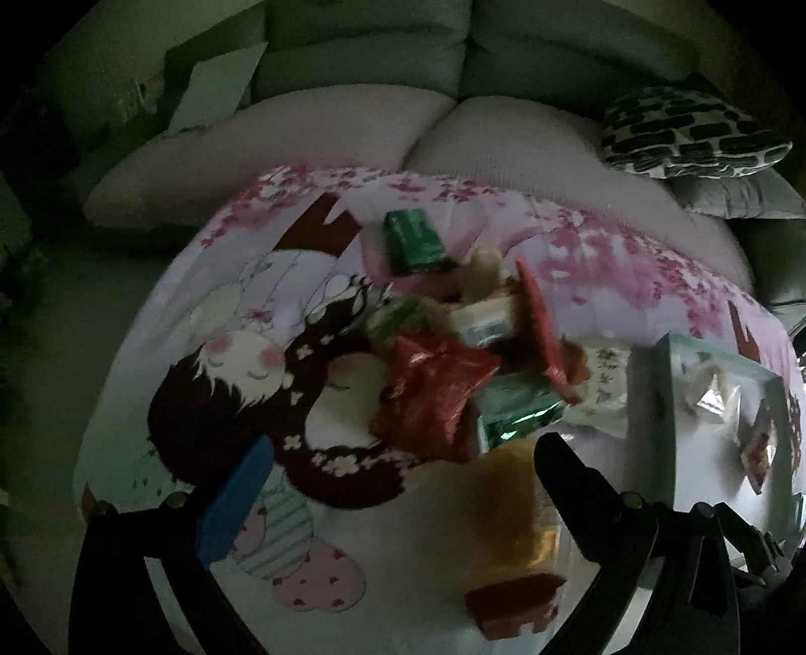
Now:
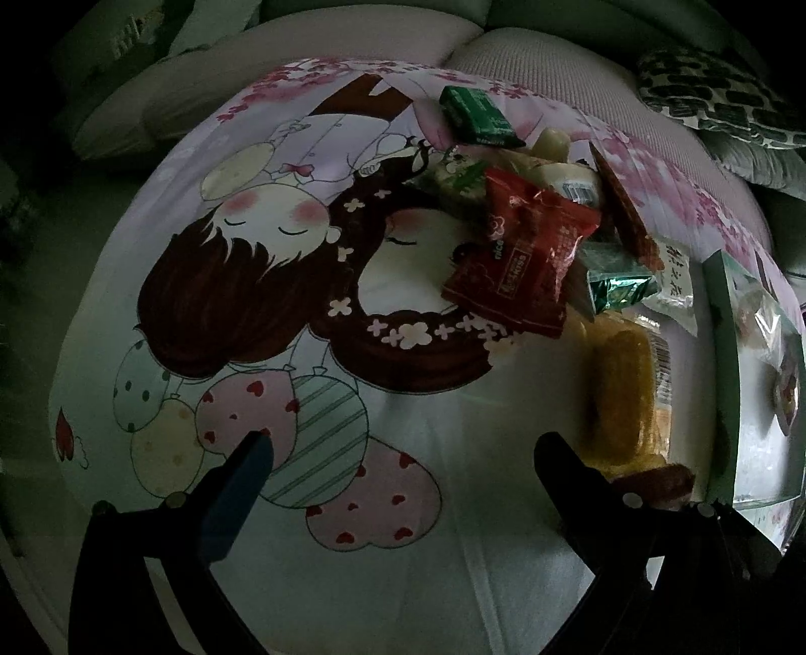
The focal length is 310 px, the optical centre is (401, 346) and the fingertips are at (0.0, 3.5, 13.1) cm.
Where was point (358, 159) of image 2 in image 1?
[309, 304]
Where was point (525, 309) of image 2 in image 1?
[428, 447]
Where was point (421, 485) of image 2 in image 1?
[350, 572]
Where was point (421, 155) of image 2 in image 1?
[361, 295]
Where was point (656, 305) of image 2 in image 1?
[578, 416]
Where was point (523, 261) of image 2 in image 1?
[418, 415]
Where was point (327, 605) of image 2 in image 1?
[288, 646]
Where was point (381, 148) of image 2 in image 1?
[327, 291]
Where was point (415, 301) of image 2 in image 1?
[348, 437]
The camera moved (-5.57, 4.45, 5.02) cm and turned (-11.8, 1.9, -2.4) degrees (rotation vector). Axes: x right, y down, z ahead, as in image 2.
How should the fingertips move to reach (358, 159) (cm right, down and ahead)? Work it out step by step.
Same point in image 1: (309, 304)
Lens distortion: too large to triangulate
Depth by eye ≈ 19.8 cm
Right of the camera ≈ -3.2 cm
Down from the camera ≈ -13.8 cm
From the fingertips = (right, down, depth) - fingertips = (-3.2, -13.8, 19.8) - (0.0, 3.5, 13.1) = (-3.2, -17.3, 6.7) cm
Between the fingers? no
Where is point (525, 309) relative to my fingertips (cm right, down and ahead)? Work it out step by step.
Same point in image 1: (428, 447)
Lens distortion: small
Corrected for the turn = (428, 447) rotated by (11.8, -1.9, 2.4) degrees = (414, 381)
Parallax in x = 414 - 525 = -111 px
Pixels from centre = 414 - 401 = 13 px
Depth = (focal length × move right - pixels from centre × move ahead) / parallax = (310 × (-5.57) - 13 × 5.02) / (-111) = (-1726.7 - 65.26) / (-111) = -1791.96 / (-111) = 16.1 cm
Right of the camera ≈ 6.9 cm
Down from the camera ≈ -2.1 cm
From the fingertips = (right, down, depth) - fingertips = (6.9, -2.1, 16.1) - (0.0, 3.5, 13.1) = (6.9, -5.6, 3.0) cm
Between the fingers? no
